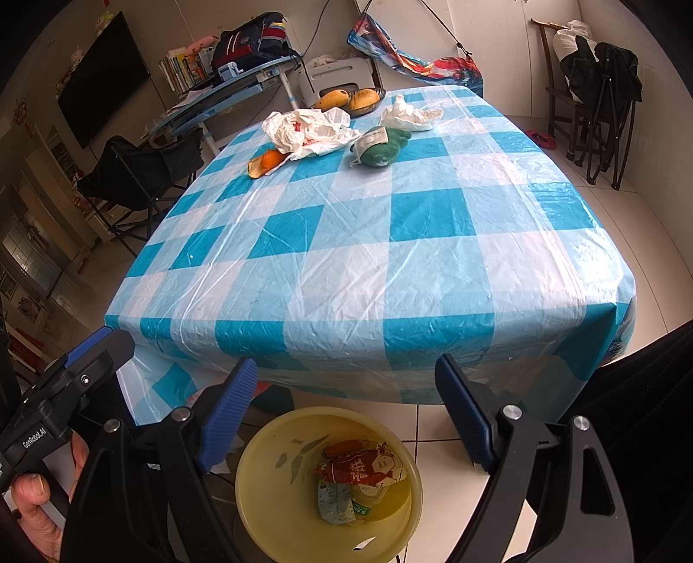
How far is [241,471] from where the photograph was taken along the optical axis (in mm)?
248

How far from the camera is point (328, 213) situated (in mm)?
201

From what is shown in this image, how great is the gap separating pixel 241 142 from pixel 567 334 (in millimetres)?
563

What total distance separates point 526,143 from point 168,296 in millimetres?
370

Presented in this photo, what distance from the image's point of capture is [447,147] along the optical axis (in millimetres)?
220

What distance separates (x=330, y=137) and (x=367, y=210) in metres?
0.165

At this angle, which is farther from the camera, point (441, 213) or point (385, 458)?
point (385, 458)

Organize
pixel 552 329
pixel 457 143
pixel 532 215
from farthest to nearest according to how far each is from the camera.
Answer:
1. pixel 457 143
2. pixel 532 215
3. pixel 552 329

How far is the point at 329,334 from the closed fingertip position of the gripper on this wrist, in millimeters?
18

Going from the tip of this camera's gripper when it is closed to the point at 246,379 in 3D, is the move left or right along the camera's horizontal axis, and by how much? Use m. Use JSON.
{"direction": "left", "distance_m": 0.042}

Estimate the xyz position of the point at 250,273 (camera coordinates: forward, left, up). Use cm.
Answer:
(18.3, 6.9, 1.3)

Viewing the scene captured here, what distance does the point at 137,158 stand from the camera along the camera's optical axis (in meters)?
0.685

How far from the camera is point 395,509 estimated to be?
0.354 meters

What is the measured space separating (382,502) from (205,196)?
1.839ft

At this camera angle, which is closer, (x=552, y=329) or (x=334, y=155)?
(x=552, y=329)

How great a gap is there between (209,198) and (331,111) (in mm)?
203

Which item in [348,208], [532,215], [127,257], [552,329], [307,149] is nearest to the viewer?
[552,329]

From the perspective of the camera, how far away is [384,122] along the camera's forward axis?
0.259m

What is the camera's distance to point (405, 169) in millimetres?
211

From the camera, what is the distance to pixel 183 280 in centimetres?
20.4

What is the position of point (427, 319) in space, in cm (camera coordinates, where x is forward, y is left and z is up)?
(12.2, -3.9, -1.4)

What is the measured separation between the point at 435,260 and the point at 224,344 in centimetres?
14.0

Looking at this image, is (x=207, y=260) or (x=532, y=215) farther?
(x=207, y=260)

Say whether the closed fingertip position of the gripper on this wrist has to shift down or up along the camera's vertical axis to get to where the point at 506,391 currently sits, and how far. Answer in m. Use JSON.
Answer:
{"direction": "down", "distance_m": 0.044}

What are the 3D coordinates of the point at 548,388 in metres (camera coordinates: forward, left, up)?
(0.138, -0.143, -0.069)

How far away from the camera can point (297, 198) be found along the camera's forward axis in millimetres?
231

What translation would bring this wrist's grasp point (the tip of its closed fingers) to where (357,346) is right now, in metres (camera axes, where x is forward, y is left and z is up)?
(0.004, -0.004, 0.008)
